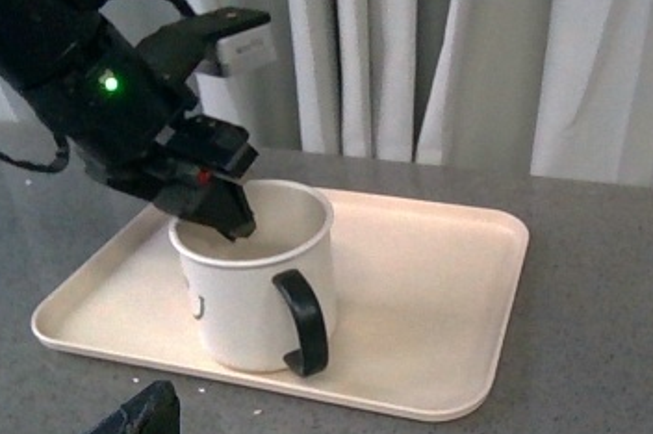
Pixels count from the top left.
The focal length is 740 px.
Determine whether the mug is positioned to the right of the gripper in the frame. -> No
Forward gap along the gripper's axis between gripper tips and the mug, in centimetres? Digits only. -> 26.1
